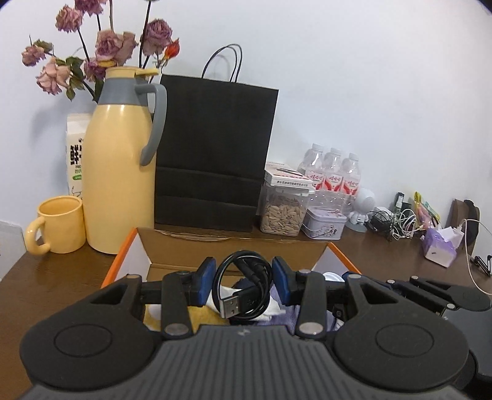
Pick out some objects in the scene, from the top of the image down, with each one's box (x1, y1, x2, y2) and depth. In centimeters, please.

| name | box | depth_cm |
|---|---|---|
| dried pink flower | [141, 19, 172, 56] | 29.7 |
| dried pink flower | [95, 30, 138, 66] | 27.9 |
| dried pink flower | [84, 58, 106, 82] | 29.1 |
| yellow thermos jug | [82, 66, 167, 254] | 30.0 |
| black paper bag | [155, 75, 278, 231] | 46.9 |
| white milk carton | [66, 114, 92, 198] | 34.8 |
| plastic water bottle | [297, 143, 324, 190] | 60.5 |
| plastic water bottle | [323, 148, 343, 192] | 61.5 |
| plastic water bottle | [341, 153, 361, 196] | 62.1 |
| clear plastic food container | [260, 183, 310, 236] | 52.2 |
| yellow mug | [25, 196, 86, 255] | 29.0 |
| orange cardboard box | [102, 228, 359, 287] | 33.8 |

